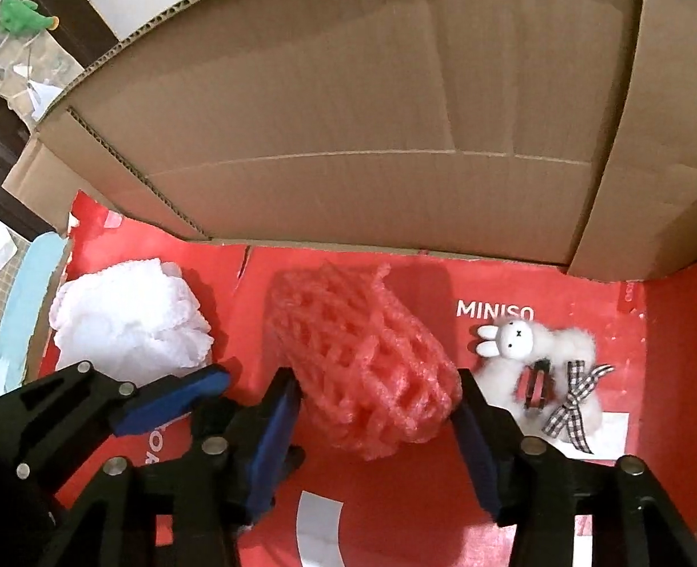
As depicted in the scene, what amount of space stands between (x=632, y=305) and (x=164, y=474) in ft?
0.61

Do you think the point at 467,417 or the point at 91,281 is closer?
the point at 467,417

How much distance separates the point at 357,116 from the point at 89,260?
0.21 meters

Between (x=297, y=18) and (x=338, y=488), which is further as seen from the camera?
(x=338, y=488)

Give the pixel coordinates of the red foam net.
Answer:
[367, 369]

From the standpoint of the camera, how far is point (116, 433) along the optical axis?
11.3 cm

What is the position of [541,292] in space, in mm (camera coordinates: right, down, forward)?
(85, 4, 140)

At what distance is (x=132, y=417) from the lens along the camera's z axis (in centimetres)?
11.7

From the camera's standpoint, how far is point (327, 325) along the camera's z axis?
4.40 inches

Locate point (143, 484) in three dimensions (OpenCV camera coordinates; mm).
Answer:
(-51, 49, 66)

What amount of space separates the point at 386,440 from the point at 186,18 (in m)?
0.14

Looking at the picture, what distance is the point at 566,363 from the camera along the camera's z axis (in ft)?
0.38

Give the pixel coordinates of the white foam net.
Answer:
(130, 325)

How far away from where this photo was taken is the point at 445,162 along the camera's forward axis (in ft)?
0.35

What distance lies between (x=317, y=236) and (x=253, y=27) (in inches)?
4.60

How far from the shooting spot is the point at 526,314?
0.459 ft

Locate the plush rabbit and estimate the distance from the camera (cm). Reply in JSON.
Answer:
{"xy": [539, 369], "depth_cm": 11.9}

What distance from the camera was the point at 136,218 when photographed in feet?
0.71

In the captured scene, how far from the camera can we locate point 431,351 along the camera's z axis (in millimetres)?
100

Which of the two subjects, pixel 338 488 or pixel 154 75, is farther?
pixel 338 488
